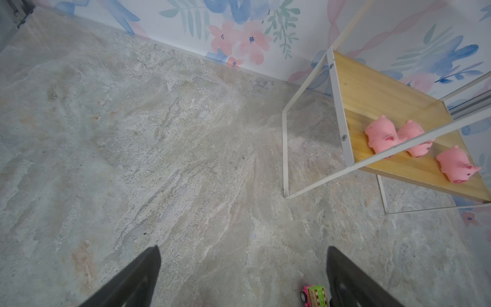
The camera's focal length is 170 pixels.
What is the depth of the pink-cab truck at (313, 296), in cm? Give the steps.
True span ≈ 3.9 cm
Opposite edges: (300, 296), (325, 296)
Apparent span = 325 - 300 = 25 px
Distance = focal length × true span / apparent span = 170 × 3.9 / 25 = 26.5 cm
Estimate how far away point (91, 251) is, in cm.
22.4
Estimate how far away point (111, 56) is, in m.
0.33
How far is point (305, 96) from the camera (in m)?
0.48
